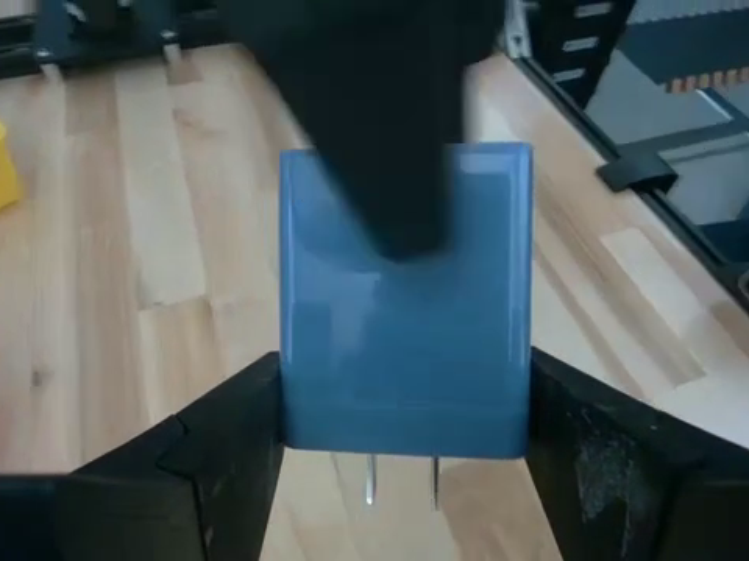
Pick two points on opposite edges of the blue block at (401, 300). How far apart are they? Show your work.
Actual size ~ 4.4 cm
Edges: (281, 300), (529, 300)
Size in the image = 529 - 281 = 248 px
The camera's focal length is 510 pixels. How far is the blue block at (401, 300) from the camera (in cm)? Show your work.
Distance from the camera = focal length * actual size / size in the image = 510 * 4.4 / 248 = 9.0 cm
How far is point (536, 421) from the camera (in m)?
0.091
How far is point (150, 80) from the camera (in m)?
0.452
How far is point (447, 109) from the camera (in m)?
0.071
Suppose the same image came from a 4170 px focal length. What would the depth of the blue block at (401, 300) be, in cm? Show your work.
Distance from the camera = focal length * actual size / size in the image = 4170 * 4.4 / 248 = 74.0 cm
